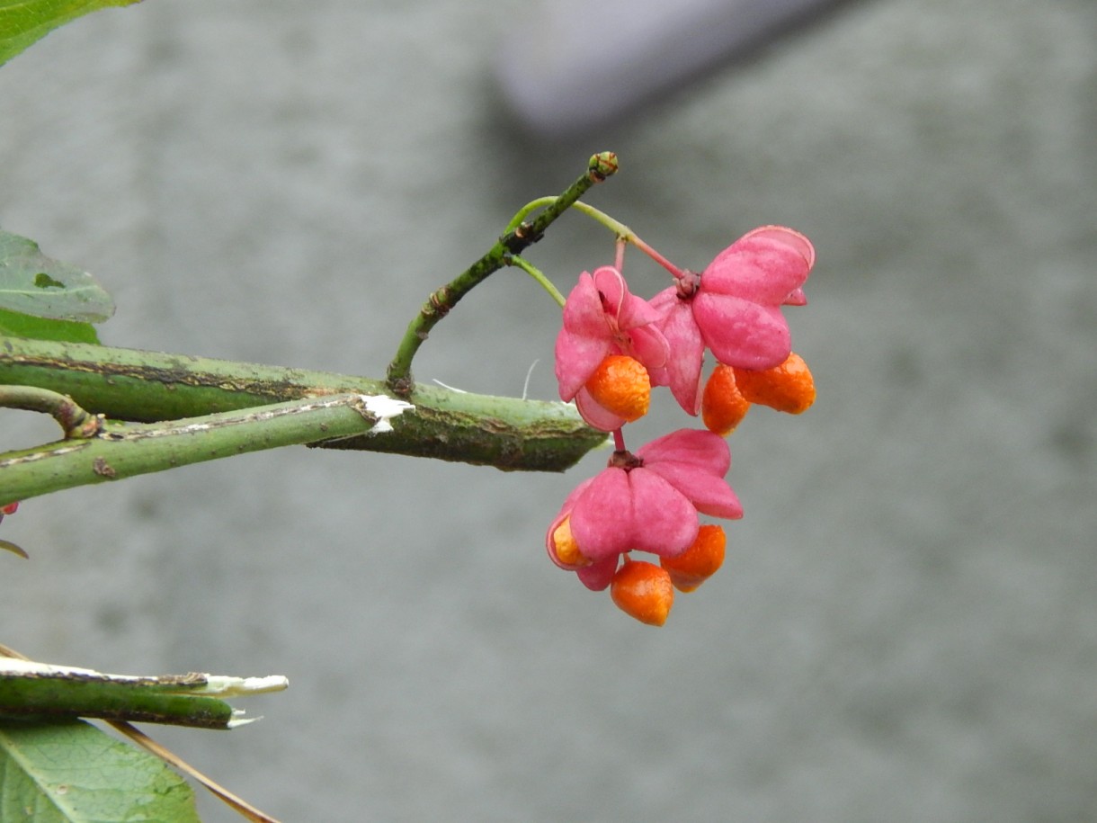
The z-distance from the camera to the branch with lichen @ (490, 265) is 14 cm.
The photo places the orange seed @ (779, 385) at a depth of 15 cm.
